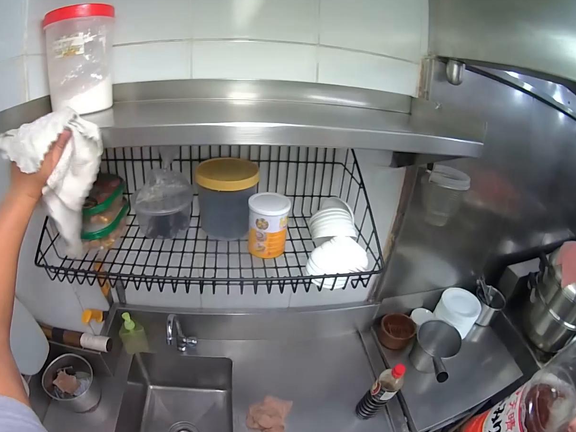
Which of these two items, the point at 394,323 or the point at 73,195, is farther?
the point at 394,323

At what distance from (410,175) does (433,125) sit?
169mm

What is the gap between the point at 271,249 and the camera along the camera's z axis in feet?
2.020

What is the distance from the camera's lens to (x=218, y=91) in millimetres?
718

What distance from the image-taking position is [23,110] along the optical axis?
38.0cm

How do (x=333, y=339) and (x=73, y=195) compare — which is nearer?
(x=73, y=195)

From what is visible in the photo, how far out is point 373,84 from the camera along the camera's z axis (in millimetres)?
678

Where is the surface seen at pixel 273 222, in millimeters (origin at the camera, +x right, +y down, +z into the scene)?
(-28, 13, 587)

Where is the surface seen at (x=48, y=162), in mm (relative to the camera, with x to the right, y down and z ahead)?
(-337, -71, 308)

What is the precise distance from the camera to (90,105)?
0.459 meters

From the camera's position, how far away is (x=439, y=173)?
2.243 feet

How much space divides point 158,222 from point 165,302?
0.410 m

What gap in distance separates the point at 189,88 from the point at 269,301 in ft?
2.342

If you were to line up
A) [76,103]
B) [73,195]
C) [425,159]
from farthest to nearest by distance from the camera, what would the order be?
[425,159]
[76,103]
[73,195]

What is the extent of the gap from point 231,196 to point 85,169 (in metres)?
0.336

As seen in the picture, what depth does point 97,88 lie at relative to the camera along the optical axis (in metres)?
0.453

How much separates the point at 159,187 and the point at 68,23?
0.415 m

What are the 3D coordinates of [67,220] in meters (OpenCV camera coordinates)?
(-0.337, 0.014, 0.359)

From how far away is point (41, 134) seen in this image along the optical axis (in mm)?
284

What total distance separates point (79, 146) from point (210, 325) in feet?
2.579

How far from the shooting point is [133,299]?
35.04 inches

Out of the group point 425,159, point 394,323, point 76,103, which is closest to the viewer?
point 76,103
